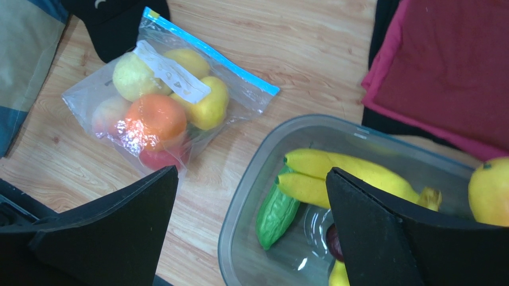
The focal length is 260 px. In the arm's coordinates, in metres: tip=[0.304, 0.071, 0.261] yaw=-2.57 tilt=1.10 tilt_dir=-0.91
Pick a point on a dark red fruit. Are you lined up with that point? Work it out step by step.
Dark red fruit: pixel (331, 247)
Where the gripper would land if lowered vertically: (277, 184)
Gap right in the picture ≈ 0.061 m
Gap up in the picture ≈ -0.076 m
Picture right, in the arm's axes = (cos(yaw), sin(yaw)) = (cos(-2.57), sin(-2.57)) = (-0.841, -0.541)
Picture up, in the arm's axes = (-sin(yaw), cos(yaw)) = (0.541, -0.841)
Move = gap right * picture right + gap up * picture up = 0.061 * (-0.841, -0.541) + (-0.076) * (0.541, -0.841) = (-0.092, 0.031) m
Target = tip + move = (0.304, 0.071) + (-0.092, 0.031) = (0.212, 0.102) m
Length of the move = sqrt((-0.092)^2 + 0.031^2) = 0.097 m
Lined up (within 0.02 m)? 0.097 >= 0.02, so no
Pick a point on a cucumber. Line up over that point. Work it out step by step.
Cucumber: pixel (280, 205)
Where the gripper would land if lowered vertically: (277, 184)
Gap right in the picture ≈ 0.000 m
Gap up in the picture ≈ -0.026 m
Picture right, in the arm's axes = (cos(yaw), sin(yaw)) = (cos(-2.57), sin(-2.57)) = (-0.841, -0.541)
Picture up, in the arm's axes = (-sin(yaw), cos(yaw)) = (0.541, -0.841)
Move = gap right * picture right + gap up * picture up = 0.000 * (-0.841, -0.541) + (-0.026) * (0.541, -0.841) = (-0.014, 0.022) m
Target = tip + move = (0.304, 0.071) + (-0.014, 0.022) = (0.290, 0.093) m
Length of the move = sqrt((-0.014)^2 + 0.022^2) = 0.026 m
Already lined up (within 0.02 m)? 0.026 >= 0.02, so no
